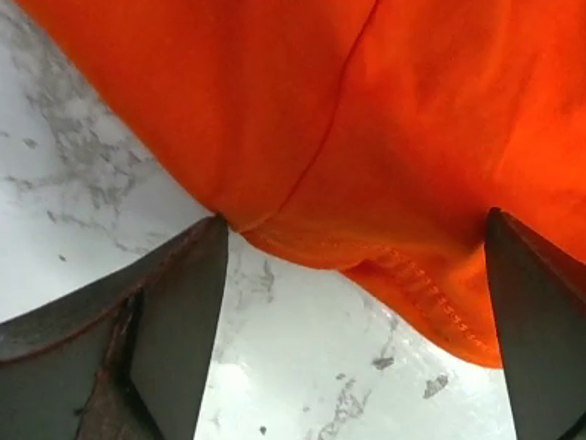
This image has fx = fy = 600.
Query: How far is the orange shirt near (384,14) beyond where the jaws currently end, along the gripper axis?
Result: 2.5 cm.
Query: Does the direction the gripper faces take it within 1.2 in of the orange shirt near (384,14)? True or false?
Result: False
